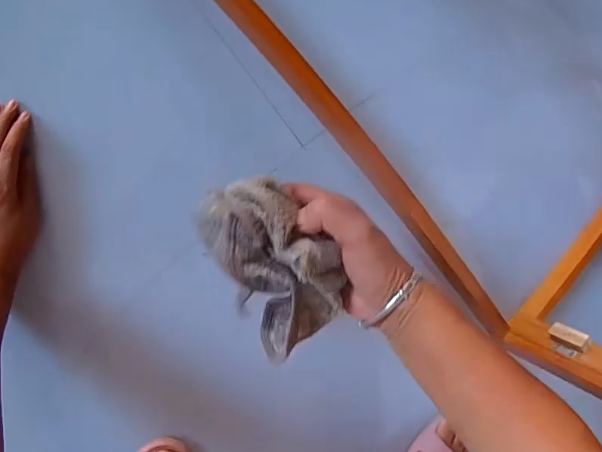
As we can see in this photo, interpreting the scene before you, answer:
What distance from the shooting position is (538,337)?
50.7cm

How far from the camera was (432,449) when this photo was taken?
21.06 inches

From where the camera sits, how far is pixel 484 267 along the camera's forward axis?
1181 millimetres

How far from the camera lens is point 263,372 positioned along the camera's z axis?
1.664 ft

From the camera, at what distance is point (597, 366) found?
0.421m

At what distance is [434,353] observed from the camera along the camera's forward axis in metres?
0.317

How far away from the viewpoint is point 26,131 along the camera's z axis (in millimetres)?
381

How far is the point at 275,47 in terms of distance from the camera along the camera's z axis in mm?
433
